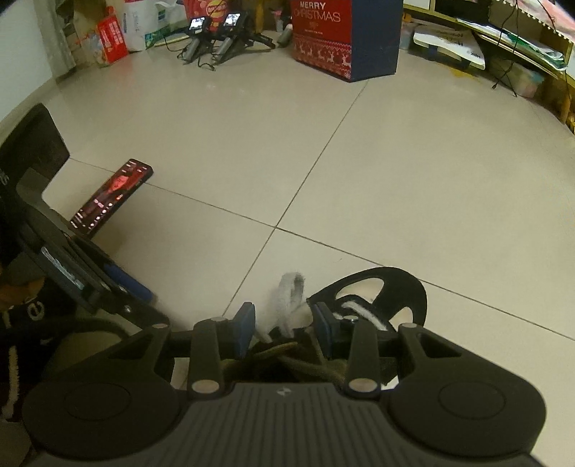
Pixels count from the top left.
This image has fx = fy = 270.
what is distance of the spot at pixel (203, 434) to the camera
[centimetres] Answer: 3.9
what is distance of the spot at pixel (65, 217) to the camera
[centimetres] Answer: 36.0
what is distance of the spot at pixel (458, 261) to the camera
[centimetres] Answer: 27.0
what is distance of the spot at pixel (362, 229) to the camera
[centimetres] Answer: 30.4
